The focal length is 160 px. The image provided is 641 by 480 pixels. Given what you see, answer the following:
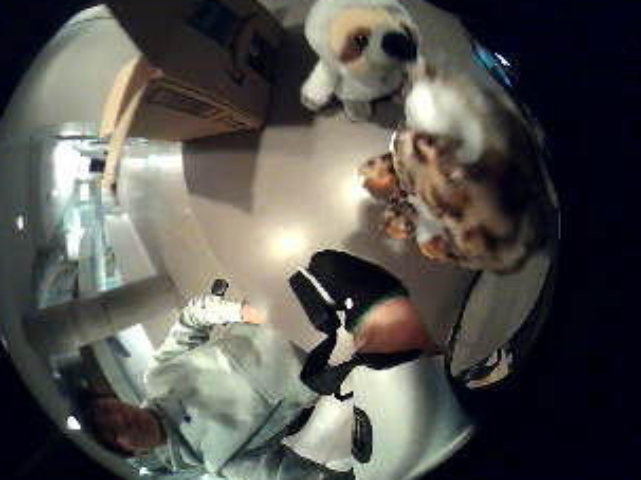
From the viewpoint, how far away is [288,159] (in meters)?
0.181

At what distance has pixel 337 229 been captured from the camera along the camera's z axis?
18.5 cm

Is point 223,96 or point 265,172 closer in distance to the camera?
point 223,96

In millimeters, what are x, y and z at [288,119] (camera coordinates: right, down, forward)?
(-32, -148, 168)

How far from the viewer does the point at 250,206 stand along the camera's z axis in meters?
0.211

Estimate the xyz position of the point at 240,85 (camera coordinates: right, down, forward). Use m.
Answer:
(-0.074, -0.164, 0.112)

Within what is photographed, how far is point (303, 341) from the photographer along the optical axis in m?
0.238

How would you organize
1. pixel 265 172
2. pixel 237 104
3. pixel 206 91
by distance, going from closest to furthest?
pixel 206 91 → pixel 237 104 → pixel 265 172

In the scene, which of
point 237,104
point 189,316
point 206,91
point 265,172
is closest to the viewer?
point 206,91

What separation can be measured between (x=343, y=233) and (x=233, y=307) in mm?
382

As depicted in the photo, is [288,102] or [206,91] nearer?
[206,91]

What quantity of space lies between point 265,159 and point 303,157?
5.4 cm

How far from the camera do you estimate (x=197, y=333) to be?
379 mm

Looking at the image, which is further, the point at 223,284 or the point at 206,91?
the point at 223,284

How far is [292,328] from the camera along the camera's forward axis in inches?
9.36

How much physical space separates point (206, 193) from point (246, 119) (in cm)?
15.8

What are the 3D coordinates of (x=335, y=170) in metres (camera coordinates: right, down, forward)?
(0.018, -0.075, 0.171)

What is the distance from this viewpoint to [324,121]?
15.9 cm

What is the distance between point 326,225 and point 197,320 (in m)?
0.499

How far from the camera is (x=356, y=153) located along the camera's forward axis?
161mm

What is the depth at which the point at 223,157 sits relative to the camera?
0.206 meters

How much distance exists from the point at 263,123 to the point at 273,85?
63 millimetres

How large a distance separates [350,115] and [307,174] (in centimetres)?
8.0
